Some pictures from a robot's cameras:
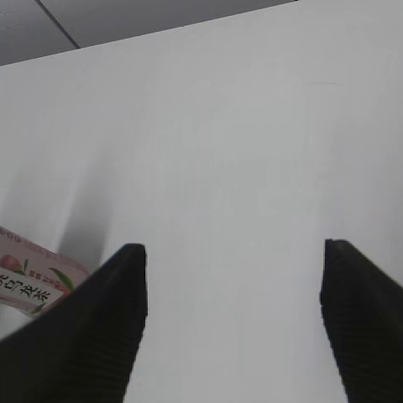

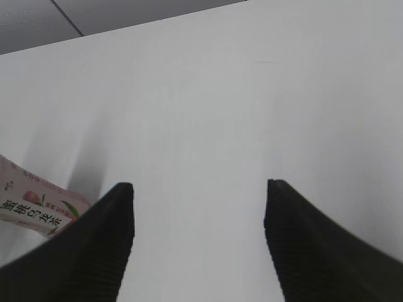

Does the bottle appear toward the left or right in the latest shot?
left

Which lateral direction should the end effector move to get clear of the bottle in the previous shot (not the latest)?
right

